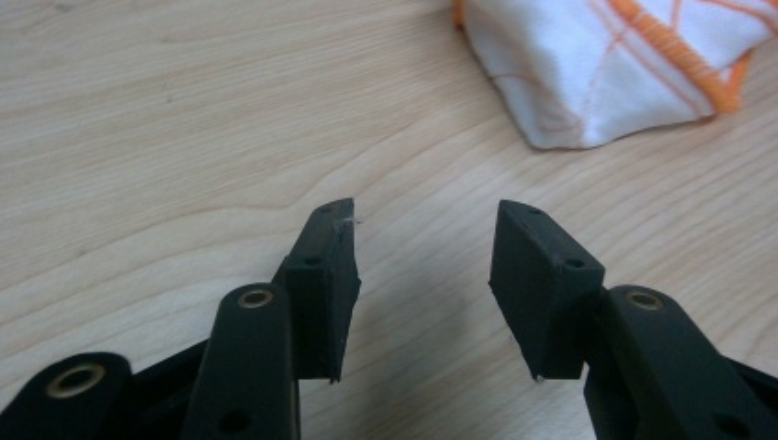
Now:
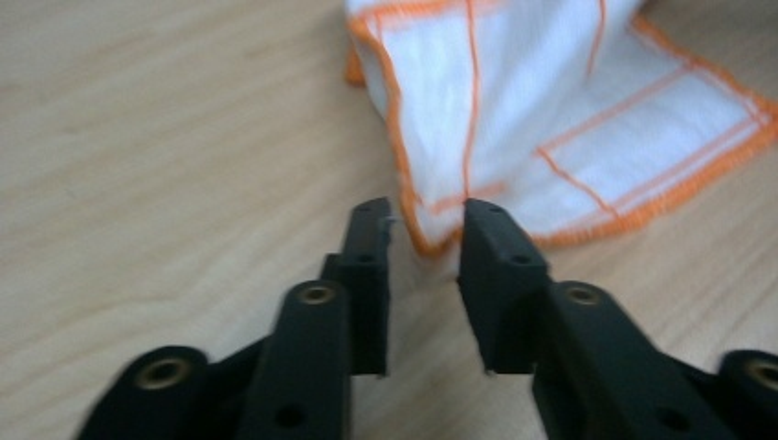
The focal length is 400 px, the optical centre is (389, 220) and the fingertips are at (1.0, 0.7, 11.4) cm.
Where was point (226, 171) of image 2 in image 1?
[333, 95]
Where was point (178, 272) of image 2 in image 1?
[287, 183]
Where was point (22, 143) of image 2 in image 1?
[118, 48]
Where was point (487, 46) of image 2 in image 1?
out of view
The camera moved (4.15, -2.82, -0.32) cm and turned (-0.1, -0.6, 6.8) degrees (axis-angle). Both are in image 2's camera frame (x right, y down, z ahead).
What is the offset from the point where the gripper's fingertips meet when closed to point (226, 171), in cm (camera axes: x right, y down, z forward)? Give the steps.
Same point in image 1: (333, 95)
Lens distortion: small
Corrected for the turn = (333, 95) rotated by (0.1, 0.6, -6.8) degrees = (323, 102)
Disparity in x = 323 - 226 = 97 px
Pixels from centre = 323 - 389 = -66 px
Depth = (focal length * move right - pixels from centre * move ahead) / disparity = (400 * 4.15 - (-66) * (-0.32)) / 97 = (1660 - 21.12) / 97 = 1638.88 / 97 = 16.9 cm
Right of the camera = (x - centre x) * depth / focal length = (226 - 389) * 16.9 / 400 = -6.9 cm
Down from the camera = (y - centre y) * depth / focal length = (171 - 220) * 16.9 / 400 = -2.1 cm
From the fingertips = (right, down, depth) - fingertips = (-6.9, -2.1, 16.9) - (1.0, 0.7, 11.4) = (-7.9, -2.8, 5.5) cm
Between the fingers? no
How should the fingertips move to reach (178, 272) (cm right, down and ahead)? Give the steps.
Same point in image 1: (287, 183)
Lens distortion: small
Corrected for the turn = (287, 183) rotated by (0.1, 0.6, -6.8) degrees = (288, 194)
Disparity in x = 288 - 178 = 110 px
Pixels from centre = 288 - 389 = -101 px
Depth = (focal length * move right - pixels from centre * move ahead) / disparity = (400 * 4.15 - (-101) * (-0.32)) / 110 = (1660 - 32.32) / 110 = 1627.68 / 110 = 14.8 cm
Right of the camera = (x - centre x) * depth / focal length = (178 - 389) * 14.8 / 400 = -7.8 cm
Down from the camera = (y - centre y) * depth / focal length = (272 - 220) * 14.8 / 400 = 1.9 cm
From the fingertips = (right, down, depth) - fingertips = (-7.8, 1.9, 14.8) - (1.0, 0.7, 11.4) = (-8.8, 1.2, 3.4) cm
Between the fingers? no
